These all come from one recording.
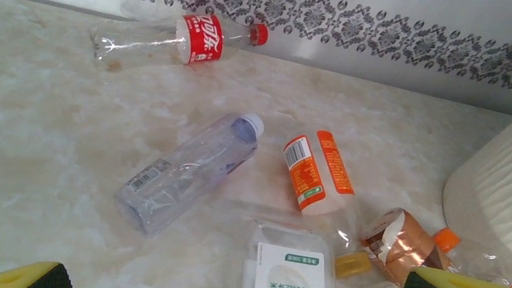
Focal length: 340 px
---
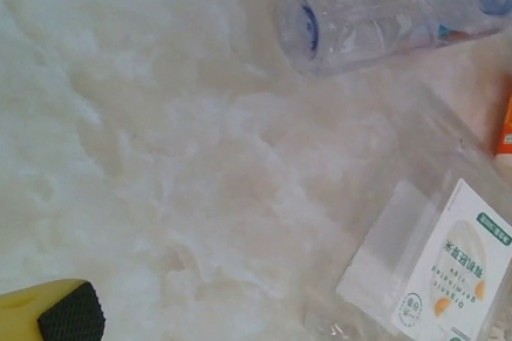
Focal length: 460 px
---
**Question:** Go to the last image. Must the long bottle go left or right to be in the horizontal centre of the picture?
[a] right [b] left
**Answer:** [b]

